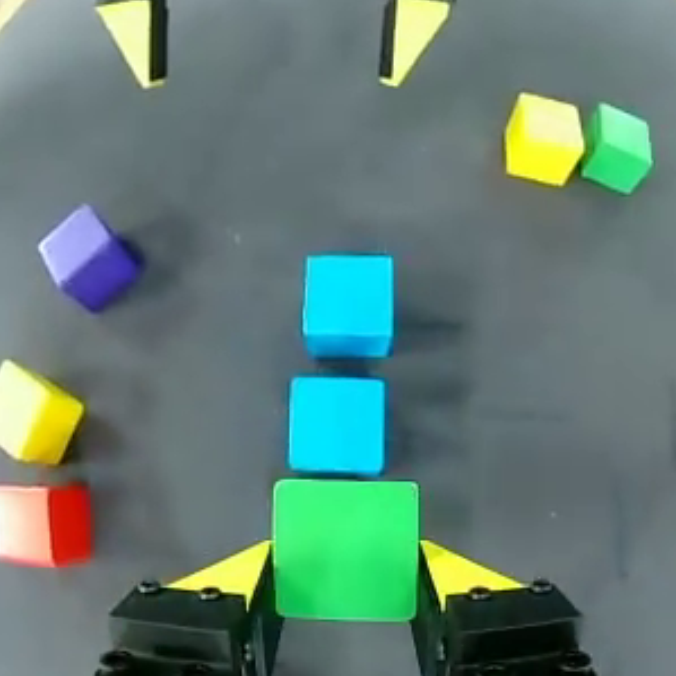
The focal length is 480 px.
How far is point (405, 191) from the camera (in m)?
0.207
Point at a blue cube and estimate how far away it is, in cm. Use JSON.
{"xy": [344, 288], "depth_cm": 16.3}
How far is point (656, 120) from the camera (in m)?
0.228
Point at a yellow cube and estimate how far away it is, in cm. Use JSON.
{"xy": [28, 414], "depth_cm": 14.8}
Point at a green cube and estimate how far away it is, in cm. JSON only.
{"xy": [344, 536], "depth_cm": 8.7}
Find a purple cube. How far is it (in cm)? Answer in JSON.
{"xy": [89, 265], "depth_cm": 16.7}
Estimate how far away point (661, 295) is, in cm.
19.7
